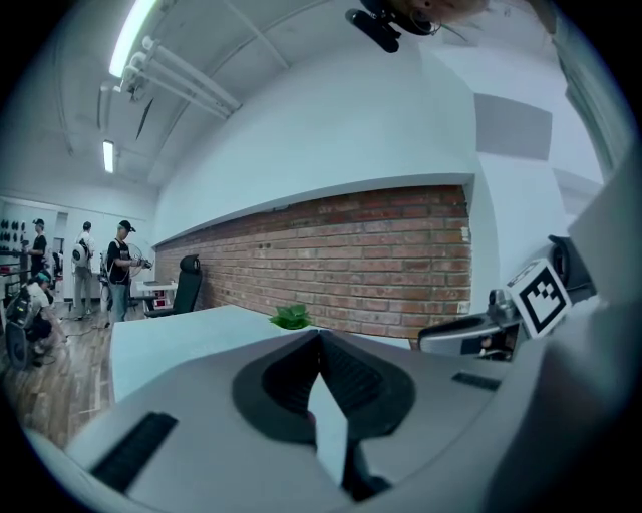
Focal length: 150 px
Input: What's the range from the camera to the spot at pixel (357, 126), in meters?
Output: 0.580 m.
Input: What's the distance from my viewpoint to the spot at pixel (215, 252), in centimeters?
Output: Around 123.9 cm.
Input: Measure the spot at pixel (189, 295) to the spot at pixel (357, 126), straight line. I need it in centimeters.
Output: Close to 173.7 cm.
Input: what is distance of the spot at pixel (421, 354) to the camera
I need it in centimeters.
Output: It's 6.6 cm away.
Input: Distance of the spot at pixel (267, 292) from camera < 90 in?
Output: Yep
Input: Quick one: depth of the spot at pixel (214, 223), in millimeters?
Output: The camera is 1168 mm from the spot at pixel (214, 223).
